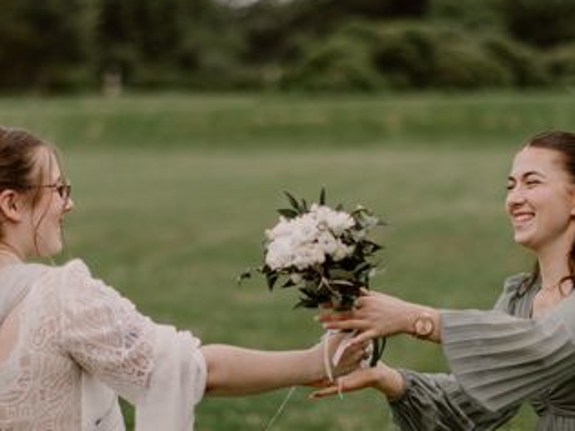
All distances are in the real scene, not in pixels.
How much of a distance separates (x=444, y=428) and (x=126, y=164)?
2944 centimetres

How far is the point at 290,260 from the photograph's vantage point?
359 centimetres

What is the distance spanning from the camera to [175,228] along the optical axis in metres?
20.8

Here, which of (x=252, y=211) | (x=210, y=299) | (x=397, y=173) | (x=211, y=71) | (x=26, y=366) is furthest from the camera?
(x=211, y=71)

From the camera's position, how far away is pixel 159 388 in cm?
317

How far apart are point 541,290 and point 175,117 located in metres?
37.2

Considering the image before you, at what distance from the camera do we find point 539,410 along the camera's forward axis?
3736 millimetres

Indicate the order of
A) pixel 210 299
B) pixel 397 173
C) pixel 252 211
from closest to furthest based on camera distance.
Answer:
pixel 210 299 → pixel 252 211 → pixel 397 173

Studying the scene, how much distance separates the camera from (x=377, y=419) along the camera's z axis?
33.4ft

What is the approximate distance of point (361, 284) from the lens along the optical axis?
3.69 metres

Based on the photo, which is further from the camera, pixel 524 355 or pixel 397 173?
pixel 397 173

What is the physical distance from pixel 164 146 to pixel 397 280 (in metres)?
22.9

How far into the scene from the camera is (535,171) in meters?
3.71

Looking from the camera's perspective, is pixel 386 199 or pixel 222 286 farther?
pixel 386 199

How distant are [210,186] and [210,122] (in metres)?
13.2

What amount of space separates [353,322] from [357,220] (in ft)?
1.09

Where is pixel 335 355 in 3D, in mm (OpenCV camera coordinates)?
(146, 425, 3603)

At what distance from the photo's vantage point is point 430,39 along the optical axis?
1923 inches

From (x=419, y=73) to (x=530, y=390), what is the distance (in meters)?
45.6

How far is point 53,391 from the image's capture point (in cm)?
314

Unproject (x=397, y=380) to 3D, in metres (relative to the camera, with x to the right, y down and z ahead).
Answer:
(0.34, 0.52, 3.70)

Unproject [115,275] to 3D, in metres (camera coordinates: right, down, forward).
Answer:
(-2.37, 0.83, 16.41)

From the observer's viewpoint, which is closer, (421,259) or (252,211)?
(421,259)
